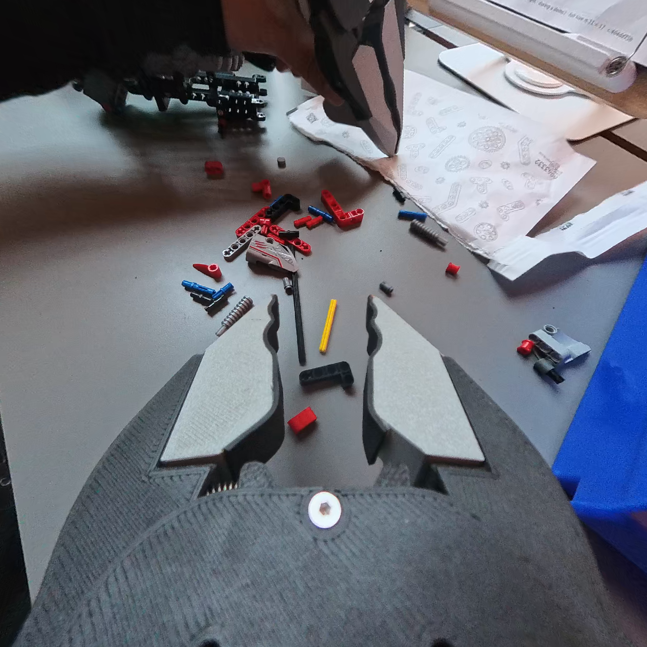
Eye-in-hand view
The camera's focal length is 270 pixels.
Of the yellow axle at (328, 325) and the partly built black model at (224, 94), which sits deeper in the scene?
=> partly built black model
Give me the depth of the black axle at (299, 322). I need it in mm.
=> 180
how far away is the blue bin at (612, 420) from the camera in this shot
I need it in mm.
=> 132
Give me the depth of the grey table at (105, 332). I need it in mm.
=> 175
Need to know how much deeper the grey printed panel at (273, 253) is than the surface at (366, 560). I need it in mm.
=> 152
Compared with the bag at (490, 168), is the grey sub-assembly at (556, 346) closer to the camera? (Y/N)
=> Y.
